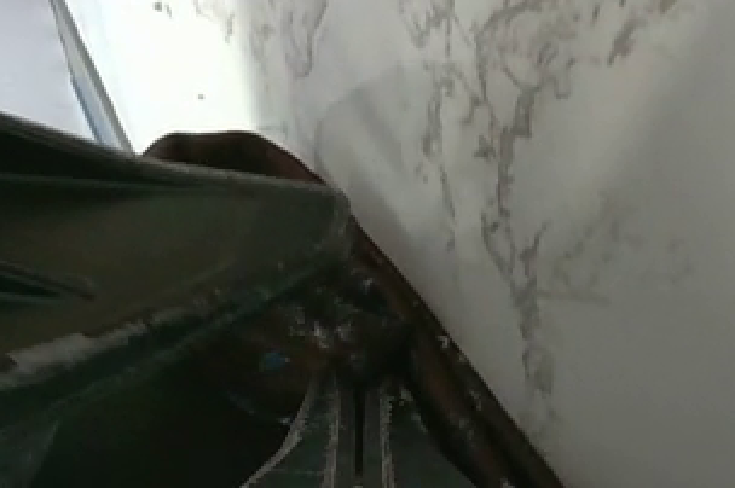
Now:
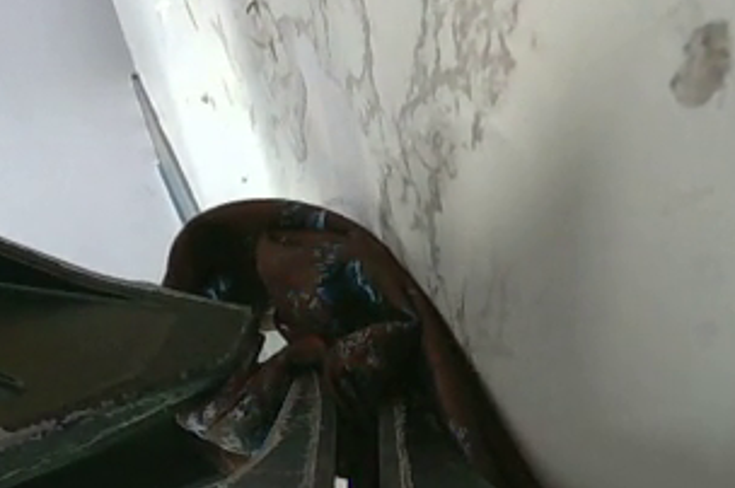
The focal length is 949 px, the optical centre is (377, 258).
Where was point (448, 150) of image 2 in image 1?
[562, 66]
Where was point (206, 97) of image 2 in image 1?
[160, 4]
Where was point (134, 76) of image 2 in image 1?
out of view
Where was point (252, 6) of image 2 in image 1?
out of view
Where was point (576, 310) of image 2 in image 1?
out of view
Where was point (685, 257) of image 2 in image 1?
out of view
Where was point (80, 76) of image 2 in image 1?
out of view
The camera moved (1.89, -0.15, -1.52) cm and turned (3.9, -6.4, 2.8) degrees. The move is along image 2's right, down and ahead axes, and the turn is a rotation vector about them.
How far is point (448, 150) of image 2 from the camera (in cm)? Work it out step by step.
Same point in image 1: (562, 66)
Lens distortion: small
Without the rotation = (562, 66) rotated by (-3.9, 6.4, -2.8) degrees = (664, 117)
Shift in x = 664 − 448 = 216 px
Pixels from centre = 664 − 377 = 287 px
Depth = (focal length × move right − pixels from centre × move ahead) ÷ shift = (949 × 1.89 − 287 × (-1.52)) ÷ 216 = (1793.61 − (-436.24)) ÷ 216 = 2229.85 ÷ 216 = 10.3 cm
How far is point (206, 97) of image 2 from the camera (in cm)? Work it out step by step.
Same point in image 1: (160, 4)
Lens distortion: small
Without the rotation = (160, 4) rotated by (-3.9, 6.4, -2.8) degrees = (262, 84)
Shift in x = 262 − 206 = 56 px
Pixels from centre = 262 − 377 = -115 px
Depth = (focal length × move right − pixels from centre × move ahead) ÷ shift = (949 × 1.89 − (-115) × (-1.52)) ÷ 56 = (1793.61 − 174.8) ÷ 56 = 1618.81 ÷ 56 = 28.9 cm
